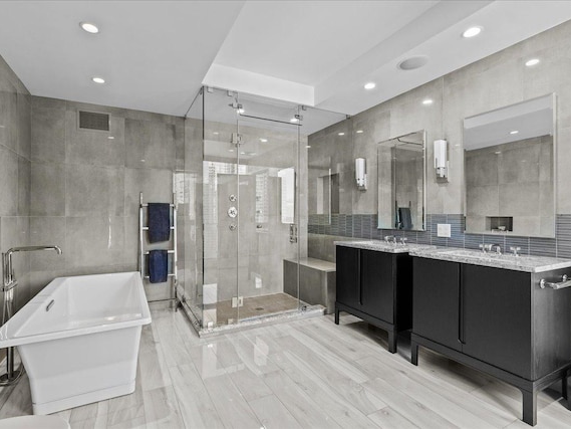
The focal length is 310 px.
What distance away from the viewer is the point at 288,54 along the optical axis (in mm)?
3010

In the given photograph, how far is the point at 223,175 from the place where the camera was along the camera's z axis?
330 centimetres

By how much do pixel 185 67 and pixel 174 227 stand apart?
79.8 inches

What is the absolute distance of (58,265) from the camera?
11.2 feet

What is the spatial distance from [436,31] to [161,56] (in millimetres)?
2098

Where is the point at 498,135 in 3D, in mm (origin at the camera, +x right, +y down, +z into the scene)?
(1703, -637, 2605)

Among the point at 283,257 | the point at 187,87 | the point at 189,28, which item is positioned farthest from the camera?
the point at 283,257

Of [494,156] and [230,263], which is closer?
[494,156]

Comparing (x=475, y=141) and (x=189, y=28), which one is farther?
(x=475, y=141)

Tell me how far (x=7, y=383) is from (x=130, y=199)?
2.14 metres

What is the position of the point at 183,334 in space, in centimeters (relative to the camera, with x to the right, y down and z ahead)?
(-104, 121, 315)

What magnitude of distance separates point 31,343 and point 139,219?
216 centimetres

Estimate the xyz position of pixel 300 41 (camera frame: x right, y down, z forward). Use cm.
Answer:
(13, -153, 279)

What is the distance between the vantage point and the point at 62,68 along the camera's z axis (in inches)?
105

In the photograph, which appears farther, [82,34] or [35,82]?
[35,82]

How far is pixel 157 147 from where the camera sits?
3946 millimetres

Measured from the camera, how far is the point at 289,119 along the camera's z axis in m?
3.76

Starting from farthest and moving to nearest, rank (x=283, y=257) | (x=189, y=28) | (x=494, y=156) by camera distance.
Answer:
(x=283, y=257)
(x=494, y=156)
(x=189, y=28)

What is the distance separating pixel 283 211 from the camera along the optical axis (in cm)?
378

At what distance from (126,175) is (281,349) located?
8.88ft

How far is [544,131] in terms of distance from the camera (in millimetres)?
2336

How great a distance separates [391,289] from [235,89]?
2.51 meters

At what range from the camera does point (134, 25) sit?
2.10 m
